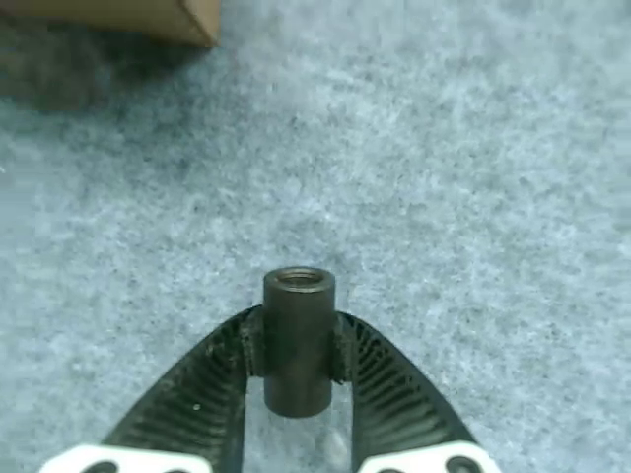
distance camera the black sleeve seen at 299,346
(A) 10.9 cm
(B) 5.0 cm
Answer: (A)
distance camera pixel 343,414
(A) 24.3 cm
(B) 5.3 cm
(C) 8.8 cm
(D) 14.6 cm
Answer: (D)
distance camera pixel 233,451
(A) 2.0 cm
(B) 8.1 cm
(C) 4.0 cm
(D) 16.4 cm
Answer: (B)
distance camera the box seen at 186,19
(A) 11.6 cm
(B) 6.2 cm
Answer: (A)
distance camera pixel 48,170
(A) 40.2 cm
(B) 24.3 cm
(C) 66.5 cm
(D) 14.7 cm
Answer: (D)
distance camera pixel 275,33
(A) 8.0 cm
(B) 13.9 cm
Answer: (B)
